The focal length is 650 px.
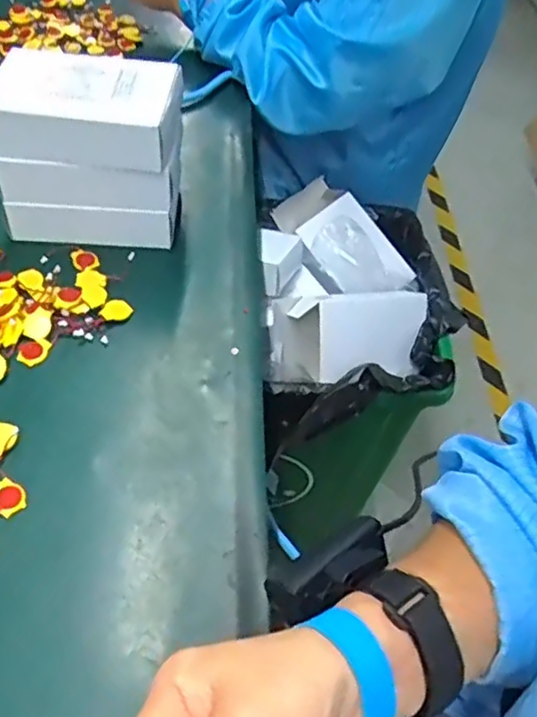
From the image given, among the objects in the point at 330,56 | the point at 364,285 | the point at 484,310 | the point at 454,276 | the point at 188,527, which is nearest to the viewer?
the point at 188,527

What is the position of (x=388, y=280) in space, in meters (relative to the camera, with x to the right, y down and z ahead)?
(0.141, -0.092, 0.769)

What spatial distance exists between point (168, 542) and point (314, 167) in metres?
0.670

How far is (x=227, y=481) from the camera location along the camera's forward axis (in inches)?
16.94

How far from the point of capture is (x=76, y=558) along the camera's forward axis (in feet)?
1.280

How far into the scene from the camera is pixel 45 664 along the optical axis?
14.17 inches

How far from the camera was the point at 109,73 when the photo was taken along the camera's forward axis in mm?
509

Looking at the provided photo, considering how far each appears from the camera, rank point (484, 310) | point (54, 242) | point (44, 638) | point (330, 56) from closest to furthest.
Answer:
1. point (44, 638)
2. point (54, 242)
3. point (330, 56)
4. point (484, 310)

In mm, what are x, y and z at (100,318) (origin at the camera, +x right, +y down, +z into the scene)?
(-130, -31, 497)

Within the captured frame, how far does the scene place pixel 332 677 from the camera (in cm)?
27.0

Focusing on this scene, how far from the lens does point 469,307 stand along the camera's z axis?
5.341ft

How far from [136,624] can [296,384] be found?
348 millimetres

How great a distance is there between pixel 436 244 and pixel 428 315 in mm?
1153

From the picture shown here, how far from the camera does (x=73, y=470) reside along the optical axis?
42.8 centimetres

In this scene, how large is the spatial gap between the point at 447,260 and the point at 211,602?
5.037ft

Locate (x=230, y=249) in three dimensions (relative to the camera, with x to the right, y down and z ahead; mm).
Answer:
(-32, -93, 551)

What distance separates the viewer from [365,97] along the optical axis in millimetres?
766

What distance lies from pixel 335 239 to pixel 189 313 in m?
0.294

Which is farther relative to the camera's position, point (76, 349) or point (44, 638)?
point (76, 349)

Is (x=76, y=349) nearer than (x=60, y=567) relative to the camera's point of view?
No

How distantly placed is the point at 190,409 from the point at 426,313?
0.370m

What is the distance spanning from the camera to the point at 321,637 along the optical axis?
0.288 meters

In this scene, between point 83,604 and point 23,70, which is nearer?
point 83,604
